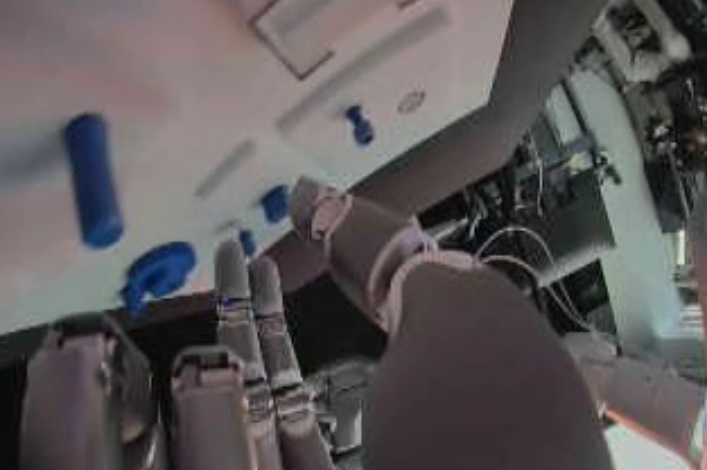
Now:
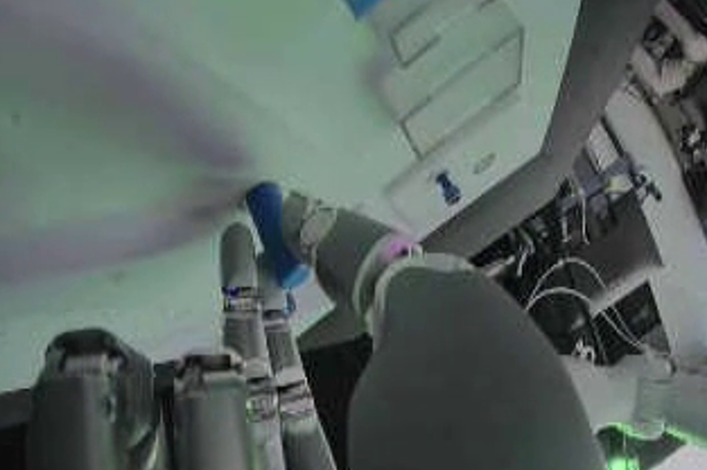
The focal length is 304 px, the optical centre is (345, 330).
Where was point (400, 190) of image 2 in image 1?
[299, 124]
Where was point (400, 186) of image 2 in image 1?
[298, 119]
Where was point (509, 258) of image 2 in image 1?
[462, 220]
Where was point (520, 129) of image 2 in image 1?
[457, 67]
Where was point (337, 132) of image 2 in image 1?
[184, 47]
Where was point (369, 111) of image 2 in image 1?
[224, 19]
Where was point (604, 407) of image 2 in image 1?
hidden
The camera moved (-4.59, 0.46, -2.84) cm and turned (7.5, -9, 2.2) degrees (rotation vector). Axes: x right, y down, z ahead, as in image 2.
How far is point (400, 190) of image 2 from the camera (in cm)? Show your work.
Match in image 1: (299, 124)
Lens distortion: too large to triangulate
Estimated depth ≈ 20.9 cm
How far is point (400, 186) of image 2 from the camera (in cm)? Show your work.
Match in image 1: (298, 119)
Lens distortion: too large to triangulate
Estimated depth ≈ 20.6 cm
